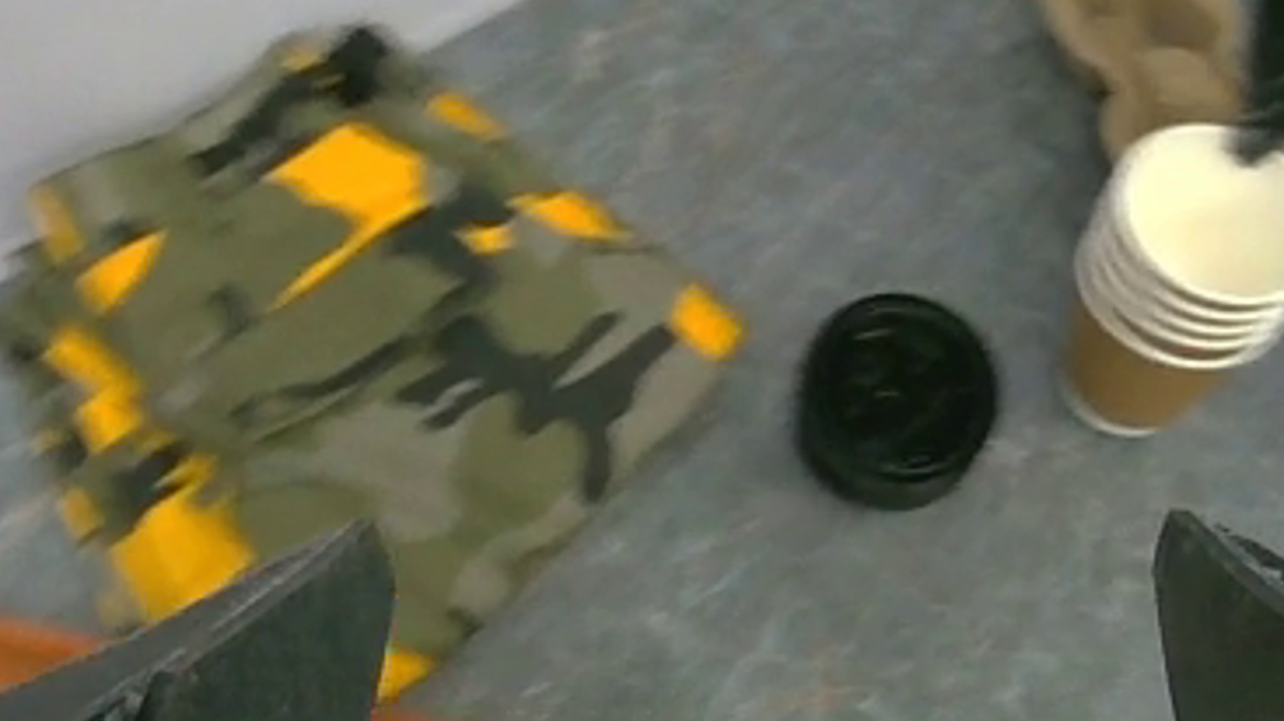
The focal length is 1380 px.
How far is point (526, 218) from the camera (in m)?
0.648
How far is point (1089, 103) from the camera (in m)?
0.772
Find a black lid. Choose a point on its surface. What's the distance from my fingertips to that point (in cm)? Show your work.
Where the fingertips would meet: pixel (767, 551), depth ≈ 14.9 cm
Black lid: pixel (897, 376), depth ≈ 63.0 cm
Forward = object depth - fingertip depth = 63.0 - 14.9 = 48.1 cm
Right of the fingertips ≈ 5.4 cm
Down from the fingertips ≈ -2.0 cm
Total distance = √(forward² + right² + down²) = √(48.1² + 5.4² + (-2.0)²) = 48.4 cm
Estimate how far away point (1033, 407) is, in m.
0.679
